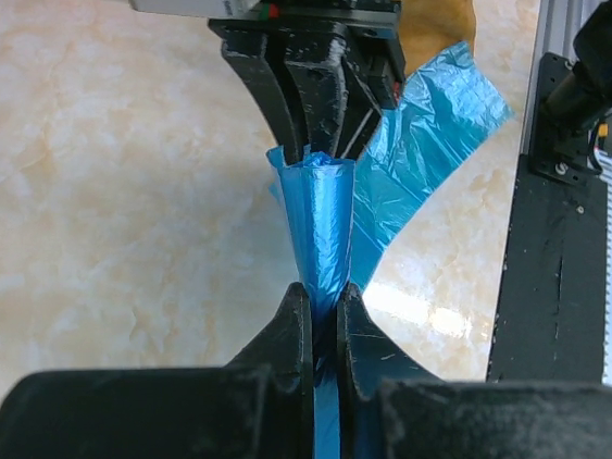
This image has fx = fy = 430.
depth of the spot at (484,115) (centimeters): 49.7
viewer distance to the spot at (526,46) (centimeters): 56.6
farther from camera (the spot at (297,324) vs the spot at (423,100)): spot at (423,100)
the spot at (451,17) depth (centimeters): 44.5
the spot at (351,299) distance from lens (centimeters): 12.4
